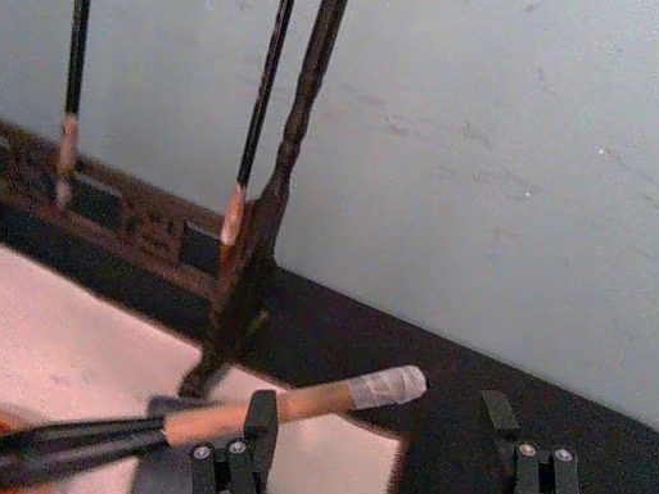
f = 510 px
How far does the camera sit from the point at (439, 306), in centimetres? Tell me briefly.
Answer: The point at (439, 306) is at a depth of 46.9 cm.
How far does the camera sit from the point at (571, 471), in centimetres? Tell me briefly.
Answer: The point at (571, 471) is at a depth of 12.5 cm.
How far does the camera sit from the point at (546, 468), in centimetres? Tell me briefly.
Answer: The point at (546, 468) is at a depth of 13.0 cm.
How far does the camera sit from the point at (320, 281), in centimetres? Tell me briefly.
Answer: The point at (320, 281) is at a depth of 50.1 cm.
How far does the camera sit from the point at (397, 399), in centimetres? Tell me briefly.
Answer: The point at (397, 399) is at a depth of 22.3 cm.
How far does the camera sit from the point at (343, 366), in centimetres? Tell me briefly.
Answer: The point at (343, 366) is at a depth of 39.4 cm.
